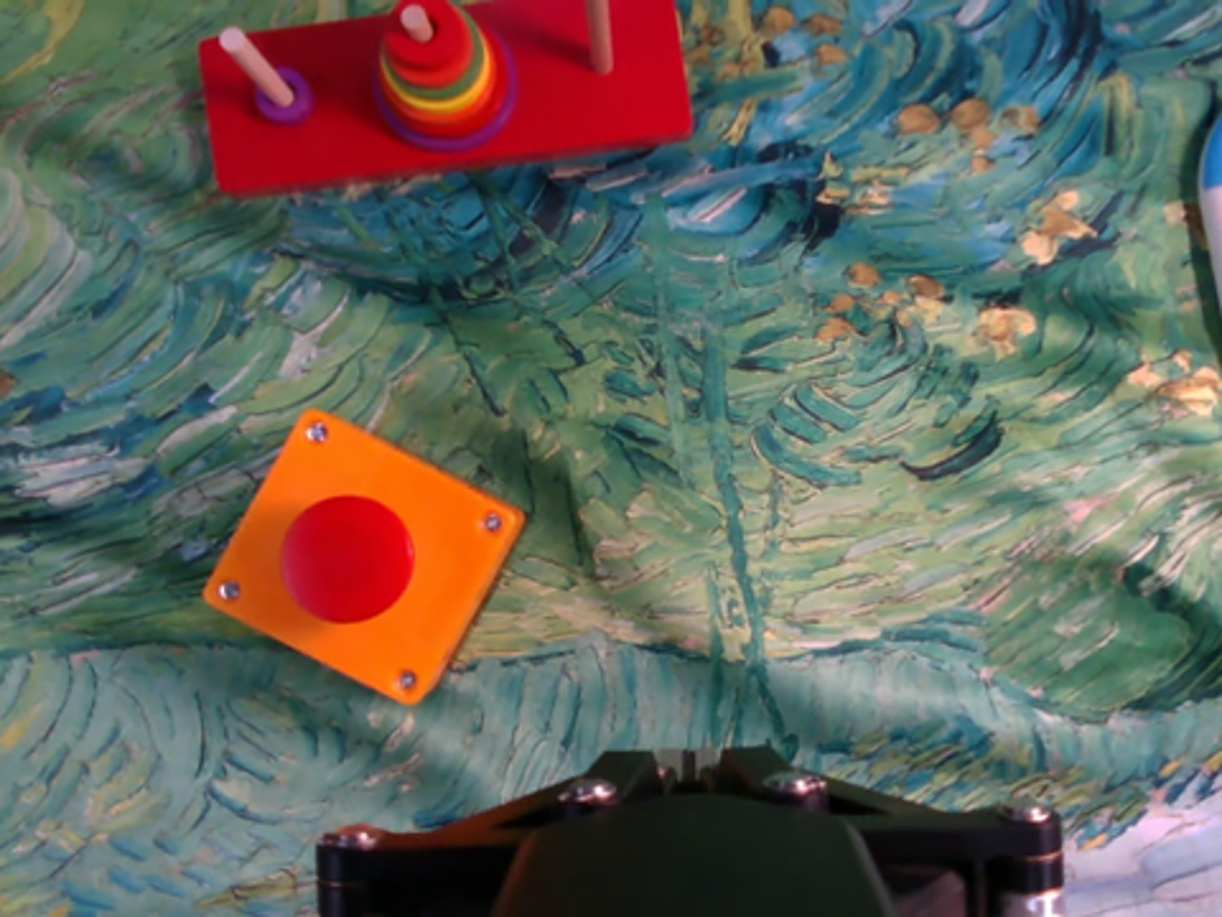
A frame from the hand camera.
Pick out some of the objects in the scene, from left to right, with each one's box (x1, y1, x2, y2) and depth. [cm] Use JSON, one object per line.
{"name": "orange box with red button", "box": [204, 410, 524, 703], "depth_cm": 35.7}
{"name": "red ring stacking toy", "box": [280, 497, 415, 624], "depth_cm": 35.6}
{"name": "red ring stacking toy", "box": [377, 0, 514, 148], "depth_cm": 40.3}

